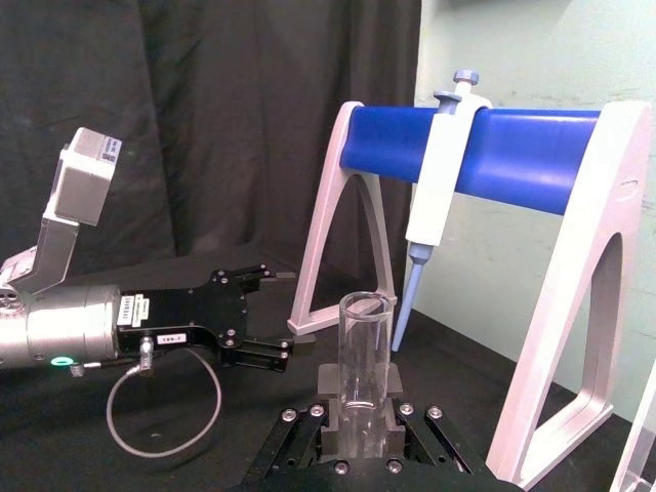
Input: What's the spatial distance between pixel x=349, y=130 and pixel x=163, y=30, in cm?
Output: The distance is about 37.6 cm.
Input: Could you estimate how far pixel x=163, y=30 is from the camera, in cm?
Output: 61.4 cm.
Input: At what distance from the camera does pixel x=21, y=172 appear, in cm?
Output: 57.6 cm, roughly.
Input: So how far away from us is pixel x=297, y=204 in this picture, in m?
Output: It's roughly 0.829 m from the lens.
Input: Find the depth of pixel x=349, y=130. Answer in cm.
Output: About 45.8 cm from the camera.
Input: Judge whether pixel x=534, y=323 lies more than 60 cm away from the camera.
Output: Nope.
